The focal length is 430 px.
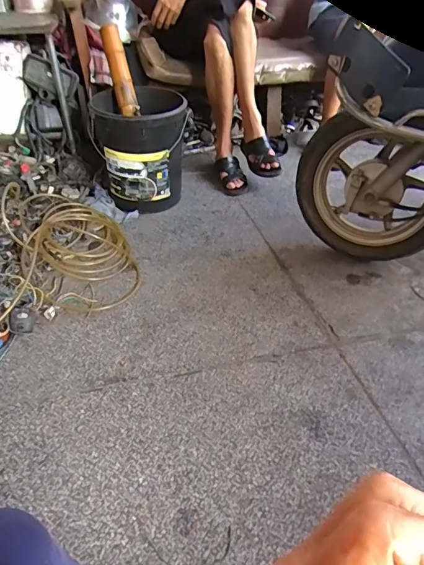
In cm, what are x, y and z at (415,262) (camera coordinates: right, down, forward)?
(63.8, -6.3, 134.0)

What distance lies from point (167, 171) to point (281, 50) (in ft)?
3.984

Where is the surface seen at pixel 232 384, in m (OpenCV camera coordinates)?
(0.047, 0.229, 0.960)

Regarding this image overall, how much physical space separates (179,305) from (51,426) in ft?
1.442

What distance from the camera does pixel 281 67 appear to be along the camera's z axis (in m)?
1.939

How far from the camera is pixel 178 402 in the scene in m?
0.917

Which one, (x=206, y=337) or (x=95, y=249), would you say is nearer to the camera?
(x=206, y=337)

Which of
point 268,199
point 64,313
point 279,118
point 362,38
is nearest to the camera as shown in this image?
point 362,38

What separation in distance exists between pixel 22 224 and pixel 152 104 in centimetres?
66.7

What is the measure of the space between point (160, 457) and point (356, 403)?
0.433 m

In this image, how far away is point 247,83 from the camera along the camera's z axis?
1.745m

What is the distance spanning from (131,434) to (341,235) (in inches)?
33.85

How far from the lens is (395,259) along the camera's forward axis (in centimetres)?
134.3

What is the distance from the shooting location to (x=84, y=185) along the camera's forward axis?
1648 mm

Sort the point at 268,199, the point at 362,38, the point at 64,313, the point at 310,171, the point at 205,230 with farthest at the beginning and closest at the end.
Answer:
1. the point at 268,199
2. the point at 205,230
3. the point at 310,171
4. the point at 64,313
5. the point at 362,38

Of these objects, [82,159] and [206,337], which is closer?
[206,337]

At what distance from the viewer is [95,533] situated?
72.3 cm

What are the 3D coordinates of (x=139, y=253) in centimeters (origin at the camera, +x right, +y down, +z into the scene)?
(-22.9, -9.1, 134.1)

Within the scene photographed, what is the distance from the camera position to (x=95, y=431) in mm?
863

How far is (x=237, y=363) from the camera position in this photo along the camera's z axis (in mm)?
1001

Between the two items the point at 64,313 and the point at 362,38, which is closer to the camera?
the point at 362,38

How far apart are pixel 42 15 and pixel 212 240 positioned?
152.9 centimetres

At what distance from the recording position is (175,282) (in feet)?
4.059
